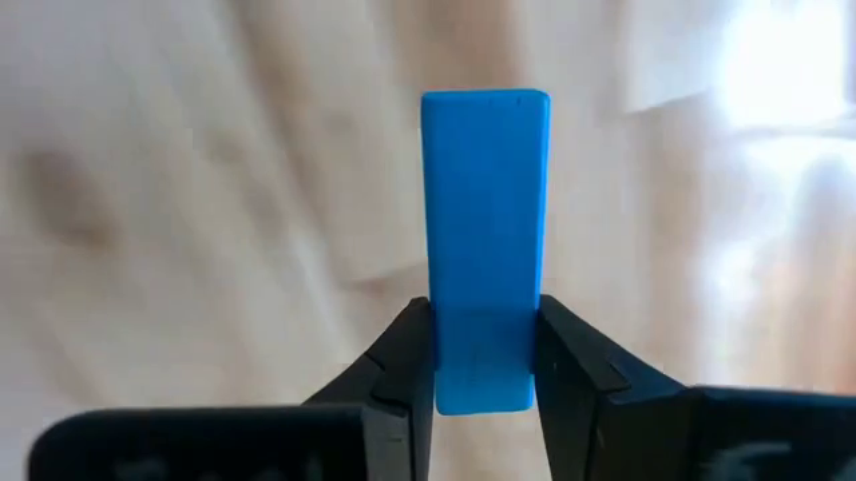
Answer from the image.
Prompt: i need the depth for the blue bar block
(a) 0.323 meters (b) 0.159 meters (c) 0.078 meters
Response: (c)

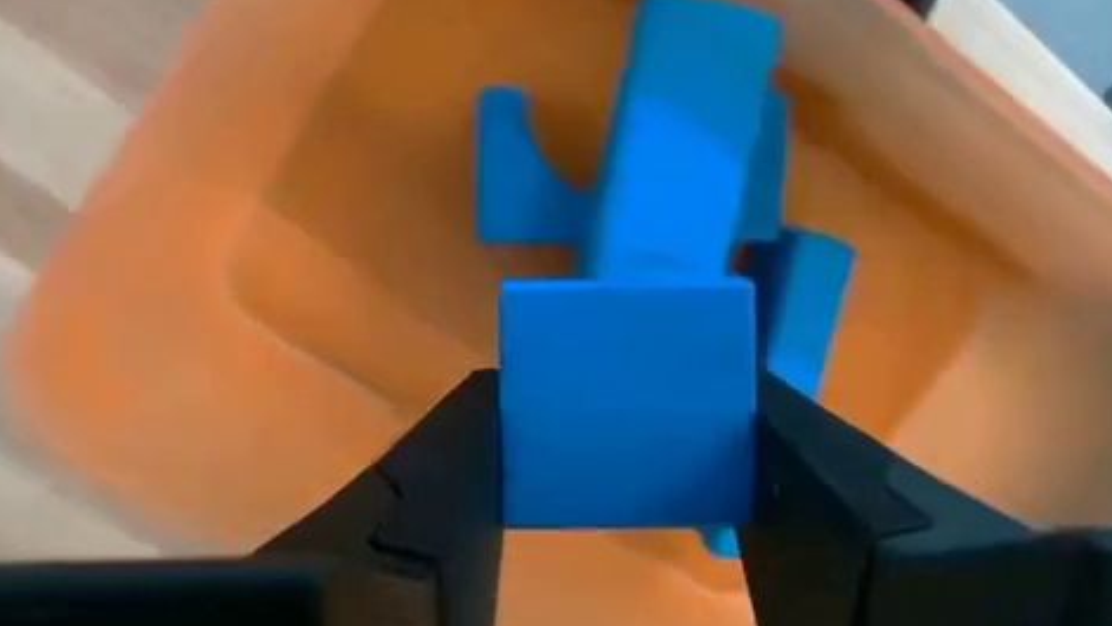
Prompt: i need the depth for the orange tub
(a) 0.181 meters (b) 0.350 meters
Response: (a)

